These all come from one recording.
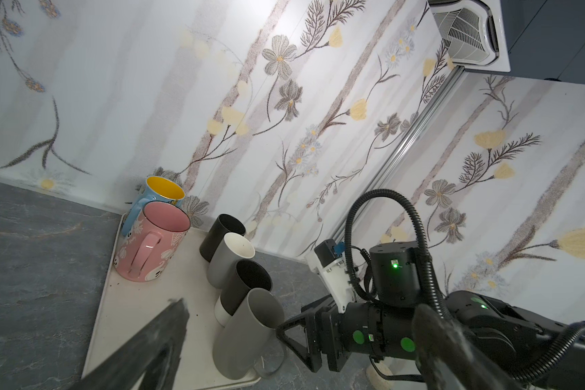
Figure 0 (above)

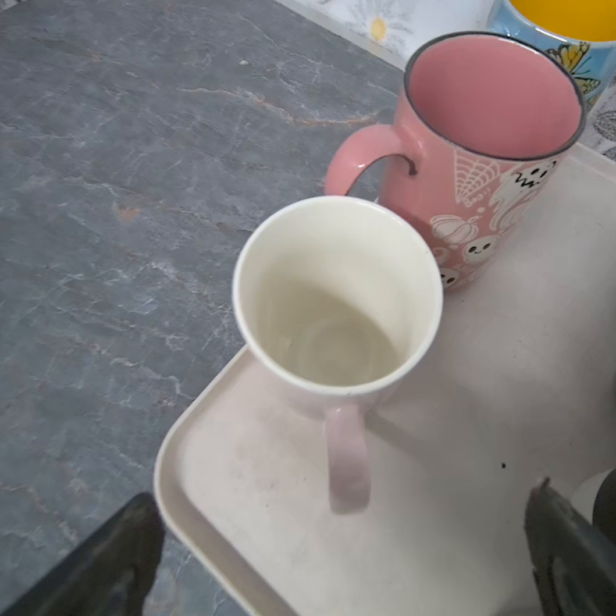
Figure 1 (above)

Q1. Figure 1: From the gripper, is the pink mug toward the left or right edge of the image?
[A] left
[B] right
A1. B

